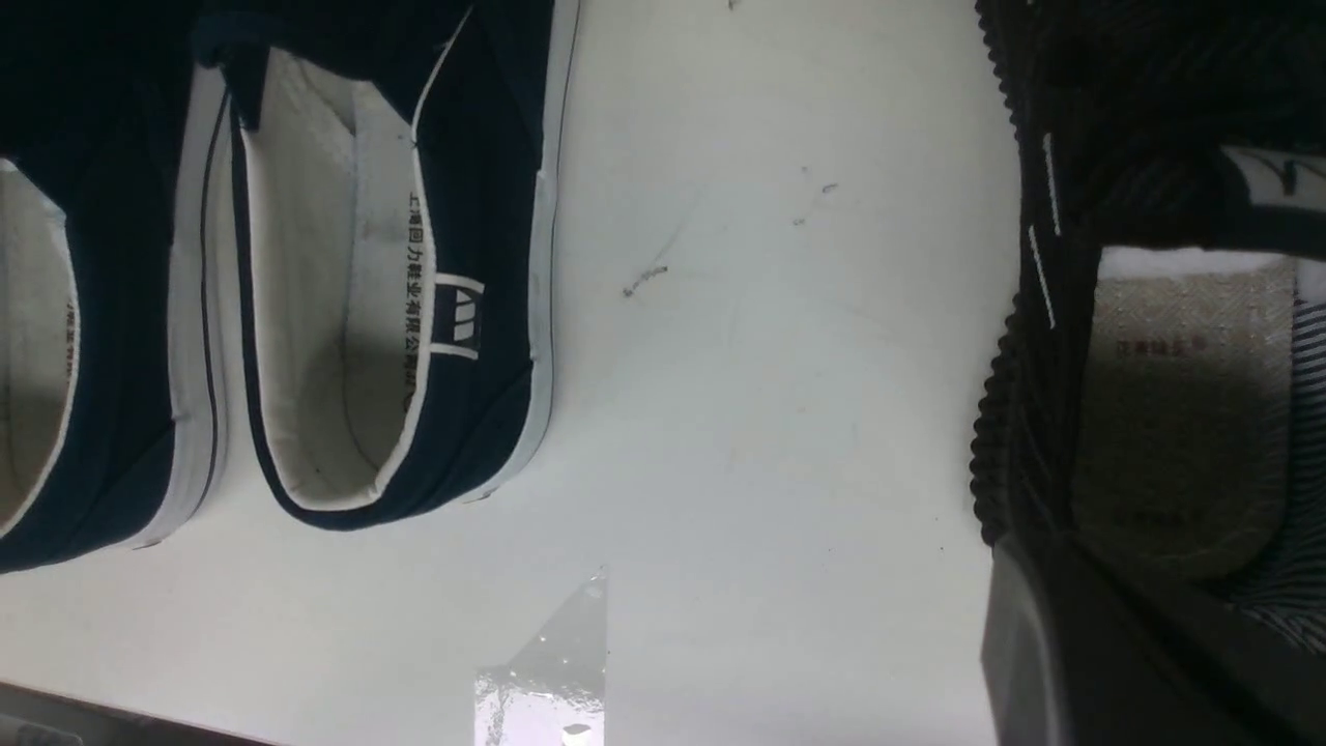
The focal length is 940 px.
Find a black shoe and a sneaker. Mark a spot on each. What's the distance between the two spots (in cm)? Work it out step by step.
Black shoe: pixel (1148, 449), depth ≈ 25.0 cm
Sneaker: pixel (398, 96), depth ≈ 25.2 cm
Gap in the image plane ≈ 22.0 cm
Depth gap = 25.2 - 25.0 = 0.2 cm
Distance = √(gap in the image plane² + depth gap²) = √(22.0² + 0.2²) = 22.0 cm
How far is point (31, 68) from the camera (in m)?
0.253
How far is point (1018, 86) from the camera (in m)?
0.251
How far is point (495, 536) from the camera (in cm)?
32.5
